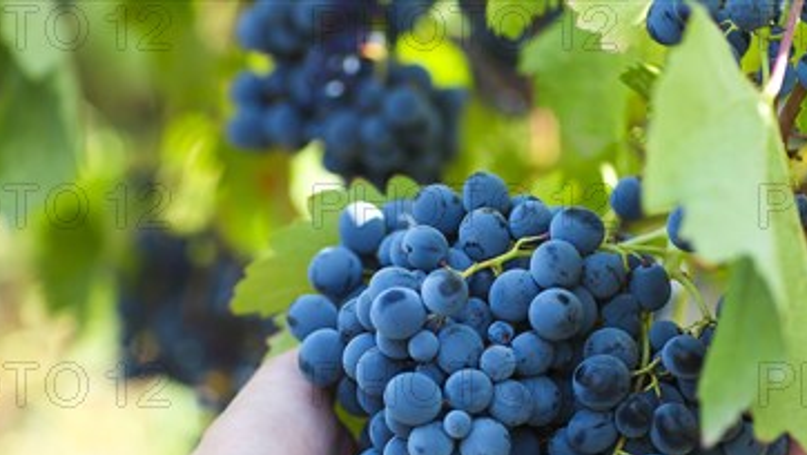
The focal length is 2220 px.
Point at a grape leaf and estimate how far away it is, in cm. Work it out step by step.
Pixel: (752, 226)
Edges: (689, 21), (805, 444)
Span in pixels = √((805 − 689)² + (444 − 21)²) = 439 px
Actual span ≈ 12.1 cm
Depth = focal length × actual span ÷ span in pixels = 2220 × 12.1 ÷ 439 = 61.2 cm
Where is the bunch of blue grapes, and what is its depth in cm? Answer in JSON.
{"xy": [496, 429], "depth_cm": 71.3}
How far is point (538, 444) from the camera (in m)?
0.74
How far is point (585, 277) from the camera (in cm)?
72.4
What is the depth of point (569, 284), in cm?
71.7
